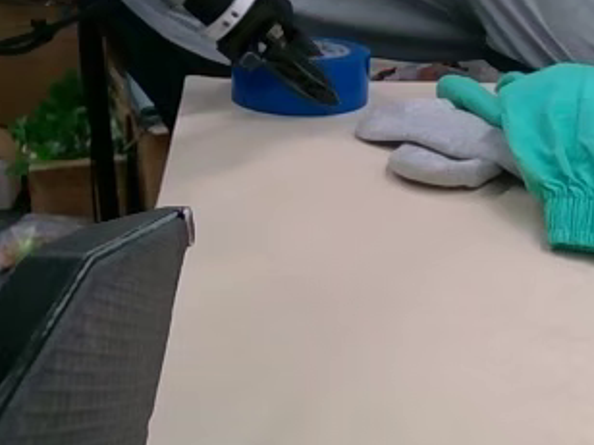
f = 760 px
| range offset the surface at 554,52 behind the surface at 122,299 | 26.0 in |
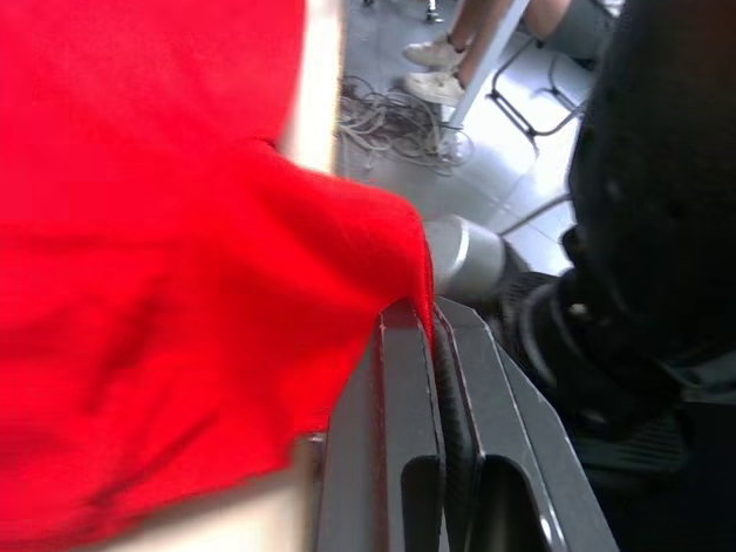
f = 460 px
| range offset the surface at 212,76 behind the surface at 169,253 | 1.9 in |
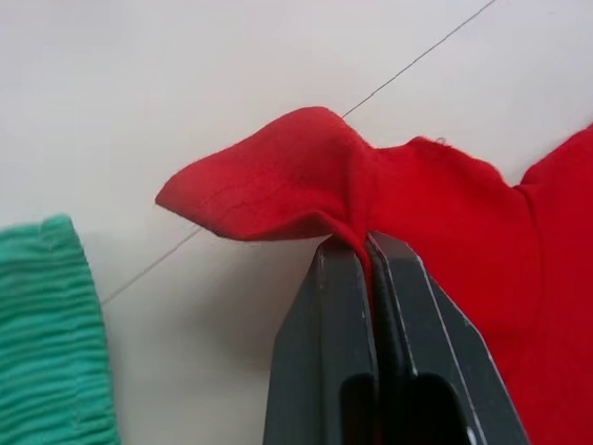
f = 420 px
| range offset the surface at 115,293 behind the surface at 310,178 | 1.8 in |
